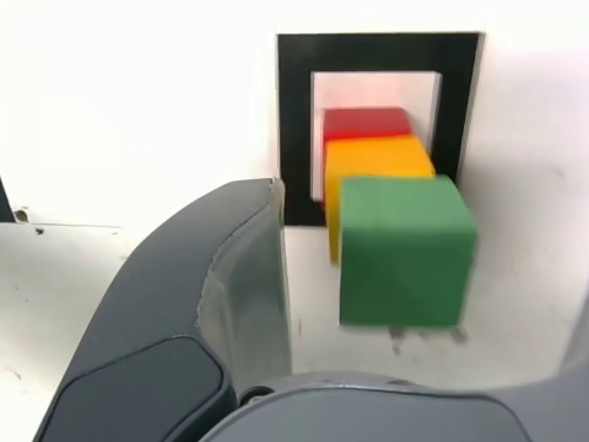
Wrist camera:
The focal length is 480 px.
<question>Find the distance between pixel 588,75 and the camera. Report lengths in inches.</question>
<answer>Roughly 9.2 inches.</answer>
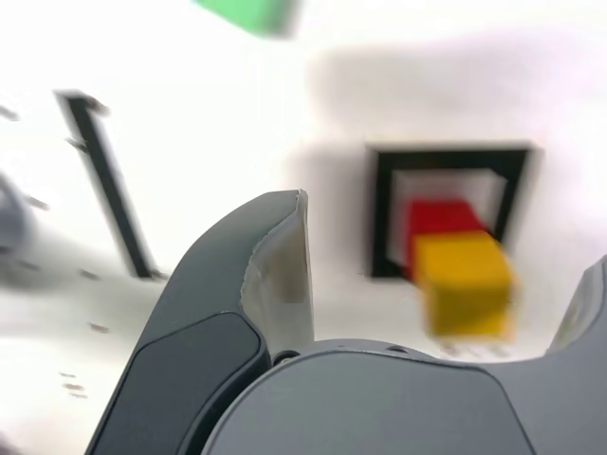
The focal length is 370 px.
<question>Find the distance between pixel 533,265 and the camera. Report lengths in inches.</question>
<answer>Roughly 10.3 inches.</answer>
